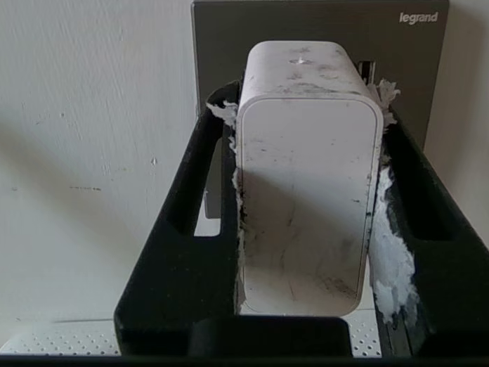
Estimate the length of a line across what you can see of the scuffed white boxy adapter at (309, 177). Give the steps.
True size ~ 3.1 cm
Edges: (239, 176), (377, 179)
Size in the image = sqrt((377 - 239)**2 + (179 - 176)**2) = 138 px
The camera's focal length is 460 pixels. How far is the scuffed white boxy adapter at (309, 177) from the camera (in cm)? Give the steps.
Distance = focal length * true size / size in the image = 460 * 3.1 / 138 = 10.3 cm
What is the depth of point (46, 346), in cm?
23.1
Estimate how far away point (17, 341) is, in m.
0.239
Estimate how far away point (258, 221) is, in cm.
10.9
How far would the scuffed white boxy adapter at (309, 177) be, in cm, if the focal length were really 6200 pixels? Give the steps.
Distance = focal length * true size / size in the image = 6200 * 3.1 / 138 = 139.3 cm
